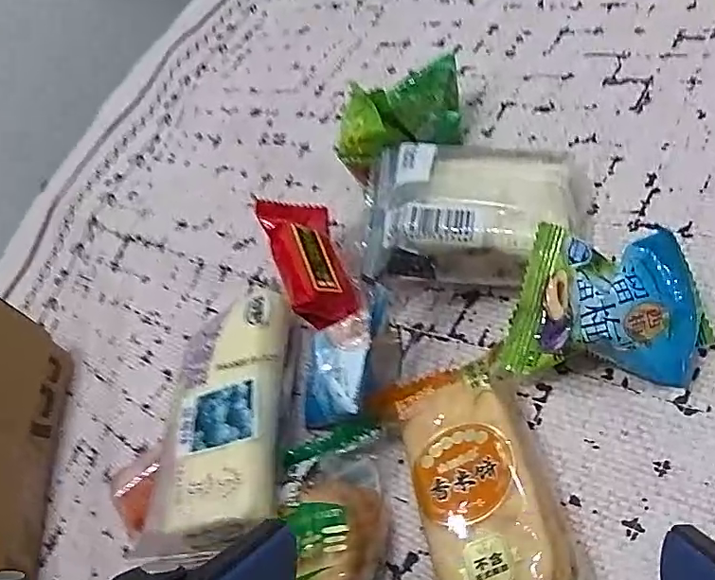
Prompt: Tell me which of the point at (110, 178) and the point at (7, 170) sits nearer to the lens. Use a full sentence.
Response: Of the point at (110, 178) and the point at (7, 170), the lower depth value goes to the point at (110, 178).

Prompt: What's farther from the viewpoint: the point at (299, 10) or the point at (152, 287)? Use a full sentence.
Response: Of the point at (299, 10) and the point at (152, 287), the more distant from the viewpoint is the point at (299, 10).

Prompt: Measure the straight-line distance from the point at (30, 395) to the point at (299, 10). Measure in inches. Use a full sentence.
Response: The straight-line distance between the point at (30, 395) and the point at (299, 10) is 12.4 inches.

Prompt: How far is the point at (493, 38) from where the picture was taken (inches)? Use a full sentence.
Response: The point at (493, 38) lies at roughly 13.9 inches from the camera.

